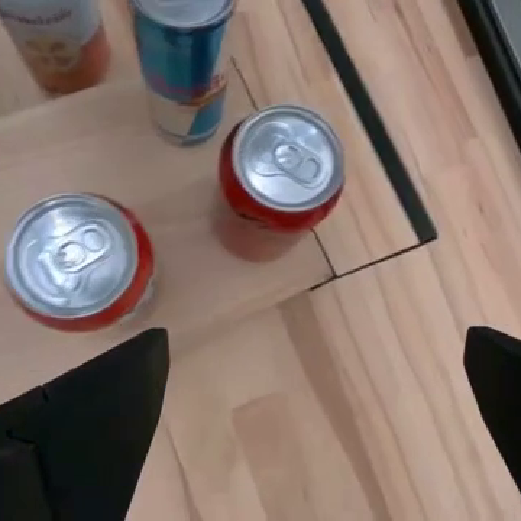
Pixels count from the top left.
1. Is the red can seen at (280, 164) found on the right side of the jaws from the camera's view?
nope
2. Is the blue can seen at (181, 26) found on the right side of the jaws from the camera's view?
nope
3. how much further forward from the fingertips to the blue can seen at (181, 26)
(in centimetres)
15 centimetres in the pointing direction.
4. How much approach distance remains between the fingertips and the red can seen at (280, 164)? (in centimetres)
Approximately 13 centimetres.
